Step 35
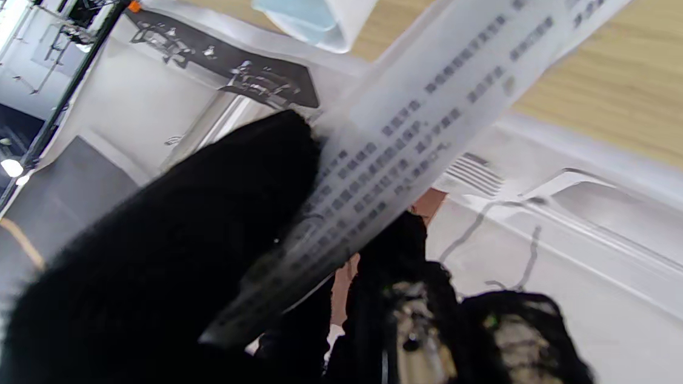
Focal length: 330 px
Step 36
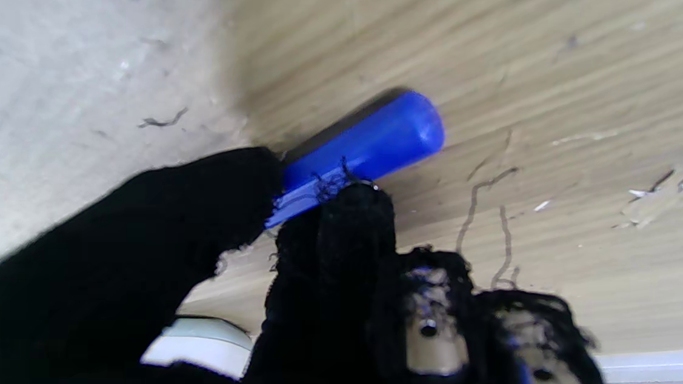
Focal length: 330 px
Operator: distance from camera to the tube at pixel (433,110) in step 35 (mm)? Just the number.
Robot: 87
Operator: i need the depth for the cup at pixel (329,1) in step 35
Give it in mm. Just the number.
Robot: 213
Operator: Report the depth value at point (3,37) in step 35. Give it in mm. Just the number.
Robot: 3834
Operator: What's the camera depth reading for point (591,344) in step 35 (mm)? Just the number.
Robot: 385
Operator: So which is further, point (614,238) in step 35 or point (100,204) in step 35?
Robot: point (100,204) in step 35
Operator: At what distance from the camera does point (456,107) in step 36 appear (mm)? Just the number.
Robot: 76
